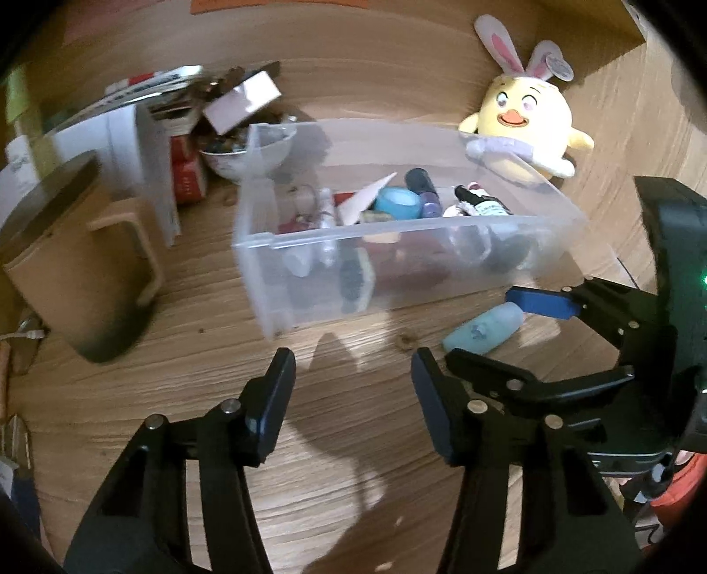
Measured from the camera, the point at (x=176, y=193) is 21.1 cm away.
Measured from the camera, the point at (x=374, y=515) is 9.8 cm away.
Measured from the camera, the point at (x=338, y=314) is 16.5 cm away.
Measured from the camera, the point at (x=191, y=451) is 6.1 cm away.
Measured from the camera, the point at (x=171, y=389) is 12.7 cm away.
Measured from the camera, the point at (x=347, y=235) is 11.1 cm away.
